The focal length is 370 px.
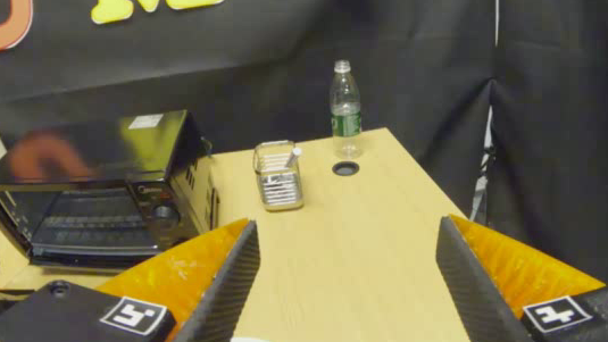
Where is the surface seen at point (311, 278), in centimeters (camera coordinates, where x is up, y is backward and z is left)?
(-17.1, -48.5, -0.7)

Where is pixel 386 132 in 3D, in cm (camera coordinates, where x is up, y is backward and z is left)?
(9.9, -82.7, -19.2)

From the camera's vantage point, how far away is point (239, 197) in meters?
0.673

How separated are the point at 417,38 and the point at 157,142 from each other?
2.472 ft

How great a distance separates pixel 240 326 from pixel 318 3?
2.637 ft

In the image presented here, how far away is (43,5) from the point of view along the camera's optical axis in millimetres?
669

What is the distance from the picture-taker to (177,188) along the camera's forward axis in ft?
1.458

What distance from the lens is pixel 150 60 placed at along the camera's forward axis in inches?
32.33

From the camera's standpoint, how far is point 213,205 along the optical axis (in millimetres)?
624

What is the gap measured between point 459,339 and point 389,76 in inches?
30.91

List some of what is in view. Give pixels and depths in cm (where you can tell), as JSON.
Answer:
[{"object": "water bottle", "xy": [344, 97]}, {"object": "small metal holder", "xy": [278, 173], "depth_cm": 62.1}]

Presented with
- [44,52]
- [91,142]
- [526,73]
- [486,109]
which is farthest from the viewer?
[486,109]

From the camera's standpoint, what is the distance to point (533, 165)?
2.999ft

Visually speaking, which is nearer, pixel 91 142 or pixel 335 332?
pixel 335 332

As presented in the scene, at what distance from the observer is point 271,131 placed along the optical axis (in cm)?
96.3

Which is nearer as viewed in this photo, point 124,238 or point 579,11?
point 124,238

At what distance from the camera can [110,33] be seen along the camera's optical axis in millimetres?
765

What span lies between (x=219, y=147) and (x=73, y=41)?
0.512 metres
